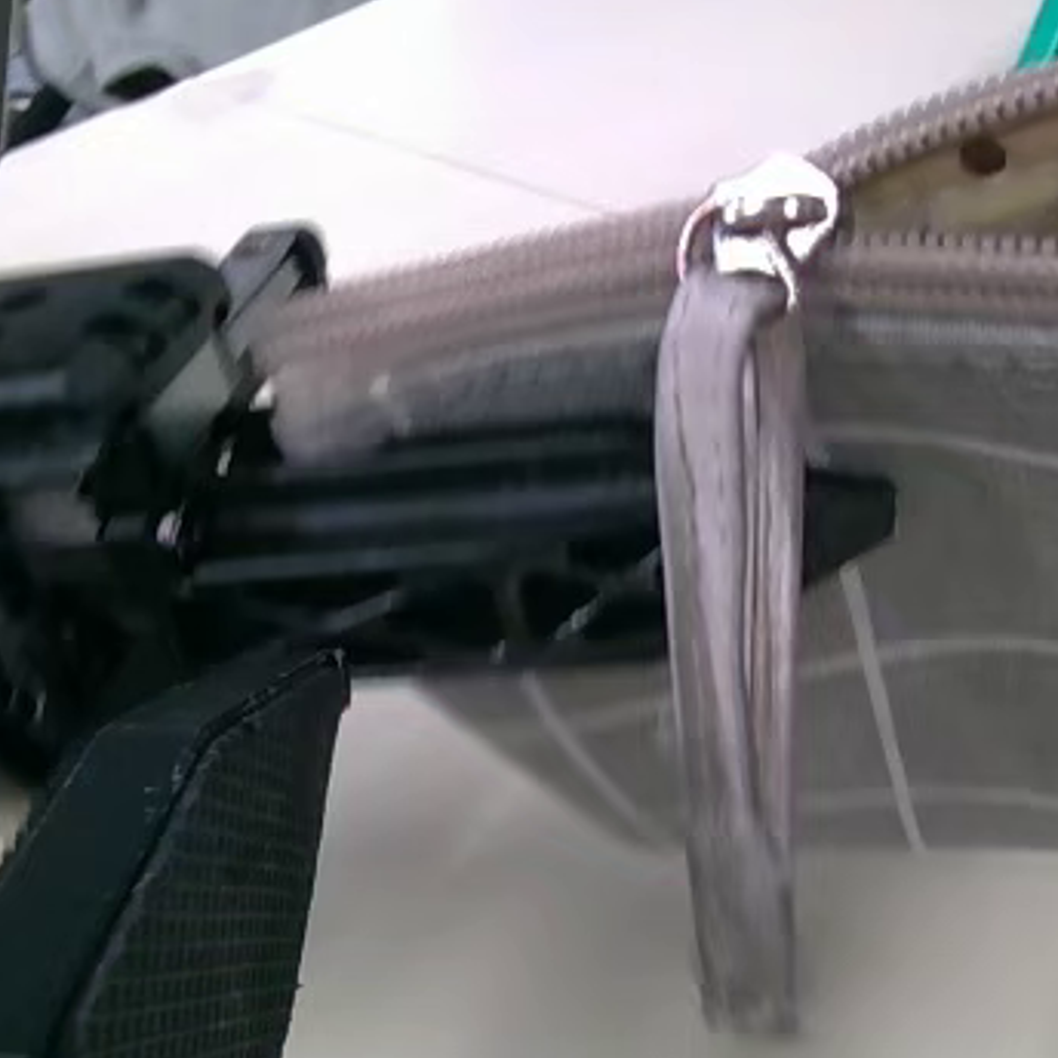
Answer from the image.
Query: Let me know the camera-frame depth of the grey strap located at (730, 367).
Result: 10 centimetres
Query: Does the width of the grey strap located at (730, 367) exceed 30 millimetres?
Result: nope
